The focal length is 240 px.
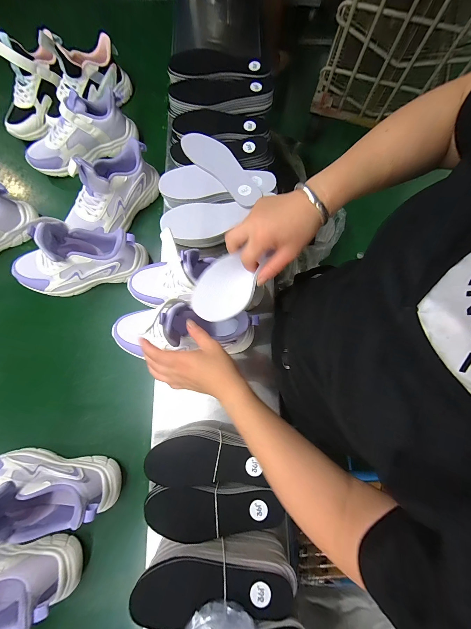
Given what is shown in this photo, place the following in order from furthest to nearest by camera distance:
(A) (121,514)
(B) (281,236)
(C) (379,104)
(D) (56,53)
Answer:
(C) (379,104), (D) (56,53), (A) (121,514), (B) (281,236)

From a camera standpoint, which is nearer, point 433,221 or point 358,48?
point 433,221

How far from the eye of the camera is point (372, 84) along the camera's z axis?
1226 millimetres

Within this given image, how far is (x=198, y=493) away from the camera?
14.71 inches

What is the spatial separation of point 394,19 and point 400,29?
47 mm

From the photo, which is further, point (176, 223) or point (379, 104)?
point (379, 104)

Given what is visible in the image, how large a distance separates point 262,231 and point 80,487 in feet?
1.508

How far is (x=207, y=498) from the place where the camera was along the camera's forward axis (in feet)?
1.222

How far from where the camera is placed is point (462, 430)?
132 mm

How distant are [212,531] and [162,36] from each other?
1.477 m

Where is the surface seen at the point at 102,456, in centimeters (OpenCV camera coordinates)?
(-24.5, 26.1, 44.2)

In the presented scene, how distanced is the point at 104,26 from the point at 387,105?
135.3 centimetres

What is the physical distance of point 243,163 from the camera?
20.46 inches

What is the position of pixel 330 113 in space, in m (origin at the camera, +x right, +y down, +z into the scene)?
(0.554, -1.178, 1.412)

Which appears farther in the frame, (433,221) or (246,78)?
(246,78)

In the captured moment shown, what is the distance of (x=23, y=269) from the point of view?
0.473 meters

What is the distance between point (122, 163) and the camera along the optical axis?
0.510 metres

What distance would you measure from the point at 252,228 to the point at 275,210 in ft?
0.100

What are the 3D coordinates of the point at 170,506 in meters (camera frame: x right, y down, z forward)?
(-0.099, 0.291, 0.366)

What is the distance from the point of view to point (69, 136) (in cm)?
52.1

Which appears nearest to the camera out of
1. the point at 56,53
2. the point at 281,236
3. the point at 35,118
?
the point at 281,236

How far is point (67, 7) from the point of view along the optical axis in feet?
2.658

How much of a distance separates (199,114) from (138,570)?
0.931 m
